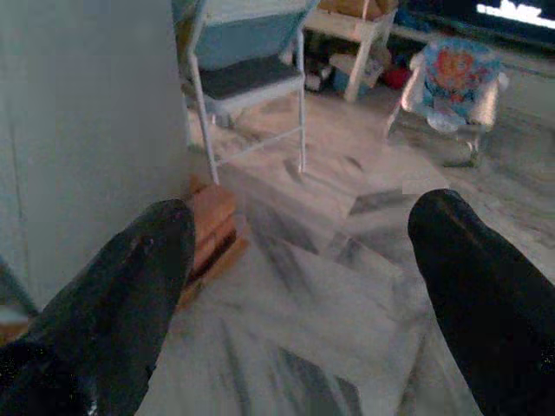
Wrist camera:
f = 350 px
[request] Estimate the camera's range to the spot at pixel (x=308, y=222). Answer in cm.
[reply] 117.3 cm.
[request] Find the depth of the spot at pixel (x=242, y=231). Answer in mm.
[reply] 1113 mm.
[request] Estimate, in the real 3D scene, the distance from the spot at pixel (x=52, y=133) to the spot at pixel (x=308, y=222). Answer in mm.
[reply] 819 mm.
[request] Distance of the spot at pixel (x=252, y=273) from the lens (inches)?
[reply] 39.5 in.
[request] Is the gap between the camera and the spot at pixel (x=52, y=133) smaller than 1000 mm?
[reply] Yes.
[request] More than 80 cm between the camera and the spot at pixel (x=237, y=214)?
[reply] Yes.
